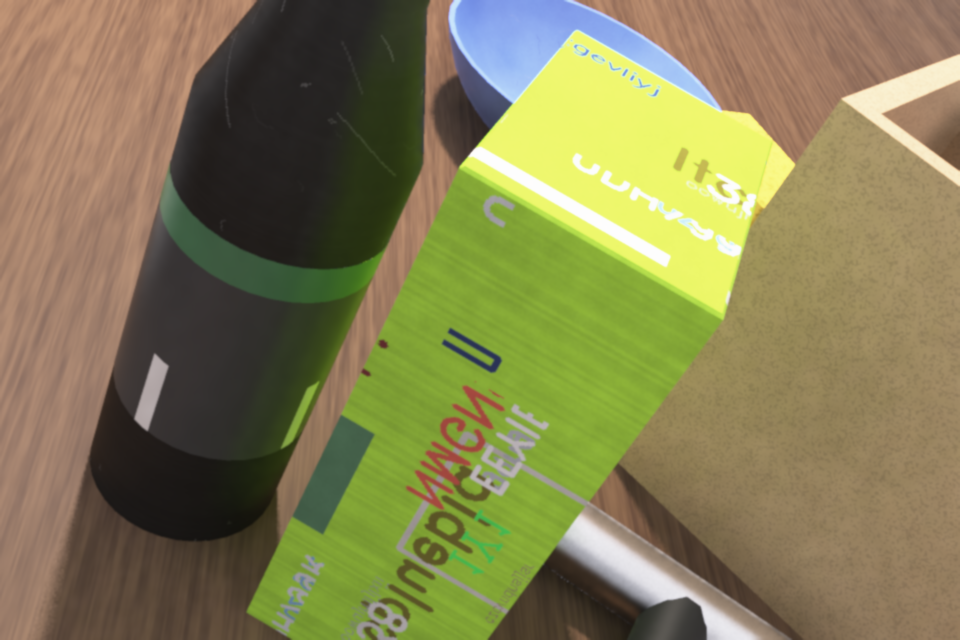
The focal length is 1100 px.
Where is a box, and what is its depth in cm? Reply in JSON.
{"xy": [520, 353], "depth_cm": 24.7}
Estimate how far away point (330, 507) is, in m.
0.292
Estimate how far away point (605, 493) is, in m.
0.428
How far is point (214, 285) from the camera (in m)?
0.275
